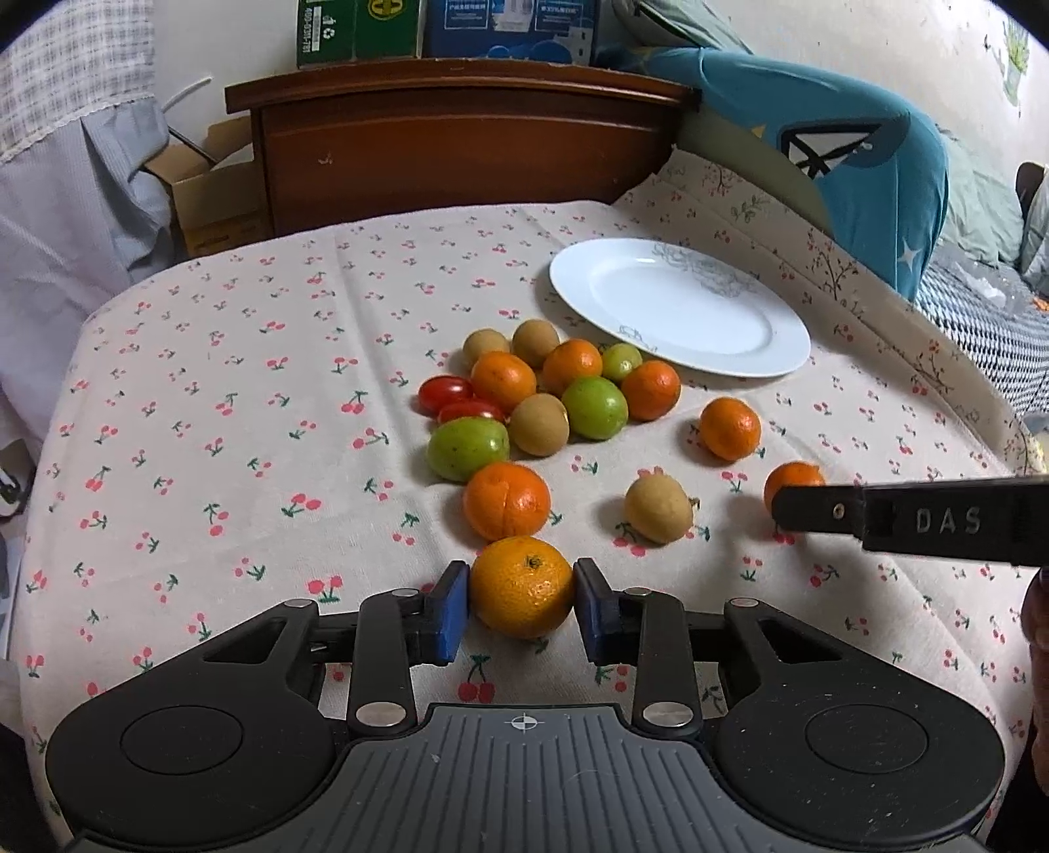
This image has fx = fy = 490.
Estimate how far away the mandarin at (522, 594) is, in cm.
14.6
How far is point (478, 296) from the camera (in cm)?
33.1
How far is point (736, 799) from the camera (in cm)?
4.3
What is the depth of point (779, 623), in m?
0.08
